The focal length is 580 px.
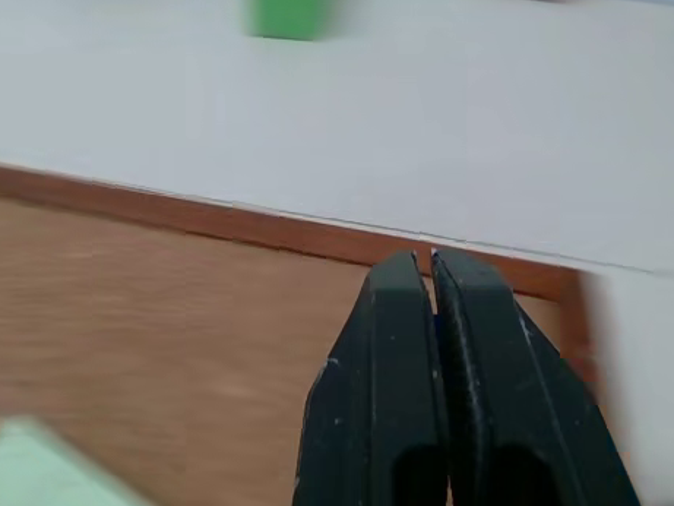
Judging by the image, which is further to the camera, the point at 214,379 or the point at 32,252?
the point at 32,252

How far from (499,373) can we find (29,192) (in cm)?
23.2

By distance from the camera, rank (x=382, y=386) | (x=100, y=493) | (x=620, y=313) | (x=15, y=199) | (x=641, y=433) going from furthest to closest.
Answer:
(x=15, y=199)
(x=620, y=313)
(x=641, y=433)
(x=100, y=493)
(x=382, y=386)

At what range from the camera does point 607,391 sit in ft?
0.617

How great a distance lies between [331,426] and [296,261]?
15.7 centimetres

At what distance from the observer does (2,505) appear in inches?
5.83

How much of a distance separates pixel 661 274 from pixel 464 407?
206 millimetres

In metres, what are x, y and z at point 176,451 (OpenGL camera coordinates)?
(-0.043, -0.054, -0.161)

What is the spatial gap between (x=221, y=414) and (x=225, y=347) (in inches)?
0.96

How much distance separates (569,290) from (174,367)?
0.139m

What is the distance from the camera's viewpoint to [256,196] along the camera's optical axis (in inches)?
10.15

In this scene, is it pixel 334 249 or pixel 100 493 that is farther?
pixel 334 249

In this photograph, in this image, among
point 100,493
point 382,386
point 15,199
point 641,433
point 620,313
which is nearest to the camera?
point 382,386

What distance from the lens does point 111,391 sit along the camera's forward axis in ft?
0.574

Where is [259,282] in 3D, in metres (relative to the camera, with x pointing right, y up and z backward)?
(-0.028, -0.011, -0.210)

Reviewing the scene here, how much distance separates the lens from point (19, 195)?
0.241 meters

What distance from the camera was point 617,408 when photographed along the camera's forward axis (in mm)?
183

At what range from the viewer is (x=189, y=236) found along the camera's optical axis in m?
0.227

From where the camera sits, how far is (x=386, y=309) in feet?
0.245

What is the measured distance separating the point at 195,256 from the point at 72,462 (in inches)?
3.28

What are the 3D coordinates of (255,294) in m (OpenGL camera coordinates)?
(-0.028, -0.015, -0.205)

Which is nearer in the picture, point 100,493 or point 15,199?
point 100,493

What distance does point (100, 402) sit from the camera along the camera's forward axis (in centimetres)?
17.2
